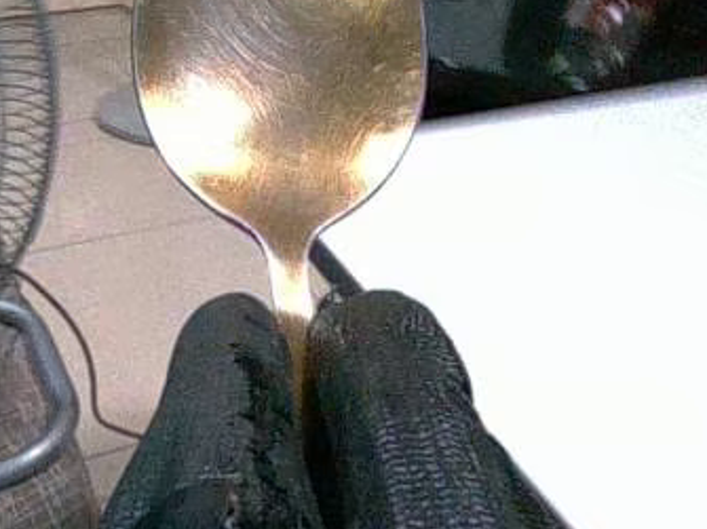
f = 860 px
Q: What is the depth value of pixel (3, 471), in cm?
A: 58.5 cm
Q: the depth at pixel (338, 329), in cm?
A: 8.5 cm
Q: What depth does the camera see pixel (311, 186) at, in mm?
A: 119 mm
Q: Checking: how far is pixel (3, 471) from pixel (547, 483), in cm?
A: 43.1 cm
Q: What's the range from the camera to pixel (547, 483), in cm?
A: 30.2 cm
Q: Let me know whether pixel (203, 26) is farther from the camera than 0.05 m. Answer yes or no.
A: Yes
